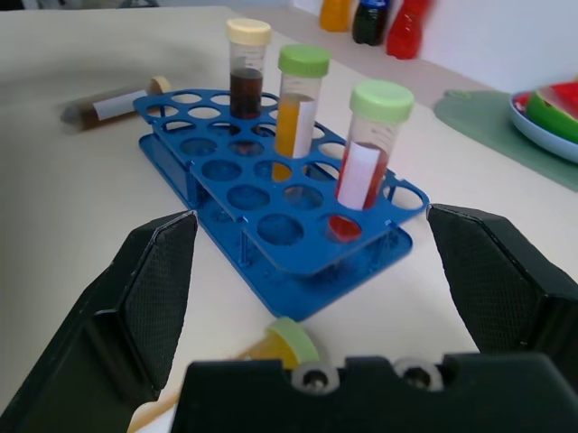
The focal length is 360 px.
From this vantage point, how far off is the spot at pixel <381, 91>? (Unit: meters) The camera is 0.196 m from the spot at pixel <381, 91>.
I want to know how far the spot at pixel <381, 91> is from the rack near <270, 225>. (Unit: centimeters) My estimate is 10.0 cm.
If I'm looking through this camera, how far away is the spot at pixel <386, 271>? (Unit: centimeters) About 25.9 cm.
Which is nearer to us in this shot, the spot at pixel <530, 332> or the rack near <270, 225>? The spot at pixel <530, 332> is closer to the camera.
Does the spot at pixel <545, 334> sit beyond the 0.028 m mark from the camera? yes
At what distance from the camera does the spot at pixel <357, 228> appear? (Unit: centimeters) Roughly 22.5 cm.
